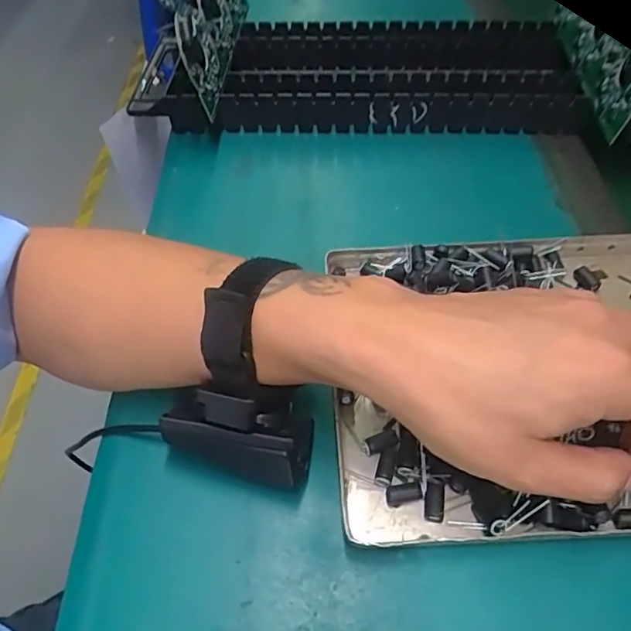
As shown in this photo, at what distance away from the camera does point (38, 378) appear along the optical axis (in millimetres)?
1098

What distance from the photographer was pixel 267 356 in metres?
0.245

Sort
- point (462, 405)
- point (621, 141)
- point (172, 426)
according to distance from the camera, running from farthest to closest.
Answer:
point (621, 141) → point (172, 426) → point (462, 405)

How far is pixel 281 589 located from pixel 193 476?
72mm

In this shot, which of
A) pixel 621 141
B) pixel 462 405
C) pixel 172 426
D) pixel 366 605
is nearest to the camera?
pixel 462 405

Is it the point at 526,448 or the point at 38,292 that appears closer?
the point at 526,448

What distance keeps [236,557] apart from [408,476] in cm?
9.0

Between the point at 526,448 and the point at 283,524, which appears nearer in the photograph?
the point at 526,448

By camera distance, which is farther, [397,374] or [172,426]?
[172,426]

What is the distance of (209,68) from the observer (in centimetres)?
43.2

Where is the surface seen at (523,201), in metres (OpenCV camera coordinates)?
(0.153, -0.084, 0.407)

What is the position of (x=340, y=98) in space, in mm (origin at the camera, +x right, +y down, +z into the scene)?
(20, -169, 430)

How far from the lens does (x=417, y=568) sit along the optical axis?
252 millimetres

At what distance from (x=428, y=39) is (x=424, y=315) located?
37.7cm

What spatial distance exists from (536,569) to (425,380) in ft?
0.371

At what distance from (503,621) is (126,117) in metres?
0.445

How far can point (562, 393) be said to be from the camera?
0.661 feet

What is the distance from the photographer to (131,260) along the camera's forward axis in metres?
0.282

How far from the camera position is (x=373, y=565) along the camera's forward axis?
253 millimetres

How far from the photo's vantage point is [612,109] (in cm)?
41.0

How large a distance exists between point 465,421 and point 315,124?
0.314 m

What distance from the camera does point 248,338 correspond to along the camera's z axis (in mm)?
246

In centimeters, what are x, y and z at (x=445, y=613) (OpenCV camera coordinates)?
(5.6, 12.9, 23.9)
